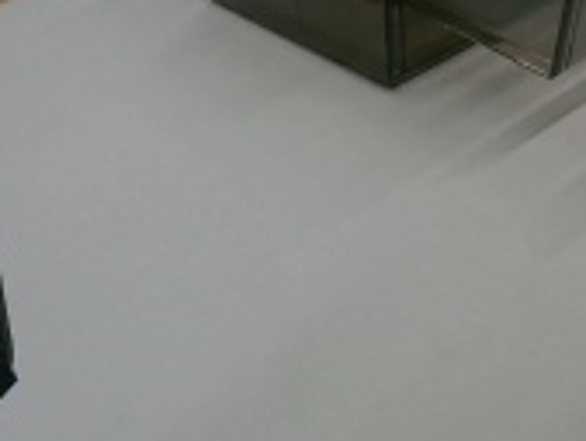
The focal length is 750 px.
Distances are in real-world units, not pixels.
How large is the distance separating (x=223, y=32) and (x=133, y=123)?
0.077m

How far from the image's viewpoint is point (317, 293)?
220 millimetres

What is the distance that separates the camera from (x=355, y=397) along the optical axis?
0.189m

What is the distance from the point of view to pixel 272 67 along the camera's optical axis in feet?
1.067

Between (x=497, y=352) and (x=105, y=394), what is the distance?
105 millimetres

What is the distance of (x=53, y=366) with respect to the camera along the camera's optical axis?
0.211 metres

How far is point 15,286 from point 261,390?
94mm

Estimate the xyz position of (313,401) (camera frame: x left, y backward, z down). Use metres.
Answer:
(-0.005, -0.190, 0.046)

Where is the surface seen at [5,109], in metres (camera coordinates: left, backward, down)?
(0.124, -0.327, -0.048)

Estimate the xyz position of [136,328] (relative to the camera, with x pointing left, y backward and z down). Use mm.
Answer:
(45, -218, 31)

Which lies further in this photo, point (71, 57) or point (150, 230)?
point (71, 57)

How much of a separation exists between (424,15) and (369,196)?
83 mm

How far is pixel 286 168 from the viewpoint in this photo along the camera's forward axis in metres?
0.269

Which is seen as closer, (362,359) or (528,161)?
(362,359)

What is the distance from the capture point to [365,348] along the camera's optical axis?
0.201m

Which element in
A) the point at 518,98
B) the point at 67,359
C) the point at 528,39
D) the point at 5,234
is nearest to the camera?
the point at 67,359

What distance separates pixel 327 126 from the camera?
286mm

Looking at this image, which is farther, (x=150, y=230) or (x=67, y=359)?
(x=150, y=230)

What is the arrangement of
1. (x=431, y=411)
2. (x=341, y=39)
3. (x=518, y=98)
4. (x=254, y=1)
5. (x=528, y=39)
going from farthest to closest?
(x=254, y=1)
(x=341, y=39)
(x=518, y=98)
(x=528, y=39)
(x=431, y=411)

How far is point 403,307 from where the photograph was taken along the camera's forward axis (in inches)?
8.32

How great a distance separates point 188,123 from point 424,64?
0.097 m

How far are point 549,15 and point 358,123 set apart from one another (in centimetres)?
8.2

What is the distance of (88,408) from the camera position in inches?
7.79
